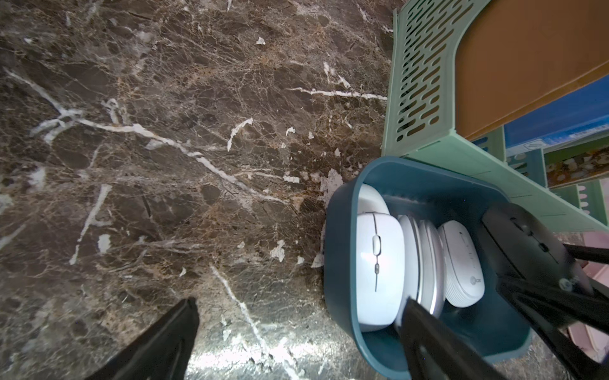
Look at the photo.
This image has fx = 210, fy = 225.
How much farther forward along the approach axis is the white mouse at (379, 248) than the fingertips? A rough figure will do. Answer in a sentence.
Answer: In the gripper's forward direction, the gap from the tips to the white mouse at (379, 248) measures 77 millimetres.
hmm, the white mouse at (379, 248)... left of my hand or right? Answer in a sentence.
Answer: The side of the gripper that the white mouse at (379, 248) is on is the right.
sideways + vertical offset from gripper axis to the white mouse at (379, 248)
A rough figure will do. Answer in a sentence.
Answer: To line the gripper up with the white mouse at (379, 248) in its own frame, it should move 69 millimetres right and 35 millimetres down.
